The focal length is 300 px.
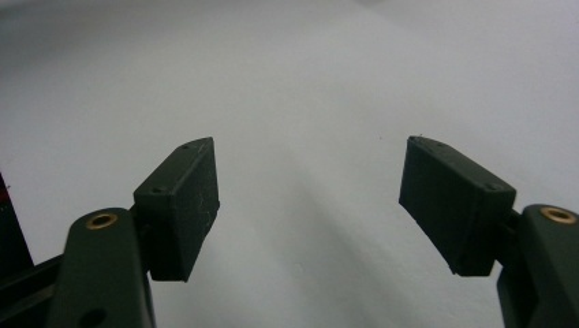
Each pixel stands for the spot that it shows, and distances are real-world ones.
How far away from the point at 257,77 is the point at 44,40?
0.191 m

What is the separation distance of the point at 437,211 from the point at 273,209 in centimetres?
8.7

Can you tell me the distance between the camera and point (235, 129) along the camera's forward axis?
0.187 meters

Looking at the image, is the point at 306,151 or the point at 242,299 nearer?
the point at 242,299

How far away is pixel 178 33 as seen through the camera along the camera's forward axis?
240 mm

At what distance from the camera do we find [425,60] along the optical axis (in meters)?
0.209

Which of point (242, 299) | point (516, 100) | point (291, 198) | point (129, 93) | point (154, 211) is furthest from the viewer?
point (129, 93)

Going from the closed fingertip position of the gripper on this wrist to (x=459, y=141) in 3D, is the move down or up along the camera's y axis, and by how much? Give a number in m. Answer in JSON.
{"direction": "up", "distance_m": 0.020}

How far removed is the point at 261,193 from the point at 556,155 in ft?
0.542

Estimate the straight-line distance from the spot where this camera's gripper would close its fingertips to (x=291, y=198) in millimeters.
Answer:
50

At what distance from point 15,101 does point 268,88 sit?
7.16 inches

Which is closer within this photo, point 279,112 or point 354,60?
point 279,112

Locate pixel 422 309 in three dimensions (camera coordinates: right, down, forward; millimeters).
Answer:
(58, 63, 128)

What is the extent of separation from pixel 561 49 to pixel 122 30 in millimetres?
334

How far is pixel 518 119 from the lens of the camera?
178mm

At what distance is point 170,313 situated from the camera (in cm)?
13.4

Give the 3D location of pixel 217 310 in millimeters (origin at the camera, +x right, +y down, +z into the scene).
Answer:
(-32, 66, 133)

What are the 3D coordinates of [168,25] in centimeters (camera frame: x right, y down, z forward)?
(-10.1, -11.6, 24.7)

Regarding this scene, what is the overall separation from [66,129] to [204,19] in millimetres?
135

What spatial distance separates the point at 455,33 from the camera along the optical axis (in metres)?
0.222

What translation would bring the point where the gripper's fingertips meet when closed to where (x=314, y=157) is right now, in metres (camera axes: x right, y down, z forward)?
(0.006, -0.010, 0.060)

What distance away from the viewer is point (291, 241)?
0.485 ft

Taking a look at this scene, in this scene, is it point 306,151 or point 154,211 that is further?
point 306,151

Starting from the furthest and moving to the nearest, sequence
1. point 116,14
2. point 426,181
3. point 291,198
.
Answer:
point 116,14
point 291,198
point 426,181

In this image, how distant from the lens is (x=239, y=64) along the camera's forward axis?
21.7 centimetres

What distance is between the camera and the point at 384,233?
147 millimetres

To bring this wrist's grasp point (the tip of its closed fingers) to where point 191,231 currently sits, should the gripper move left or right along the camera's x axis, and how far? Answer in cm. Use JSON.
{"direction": "left", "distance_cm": 3.5}
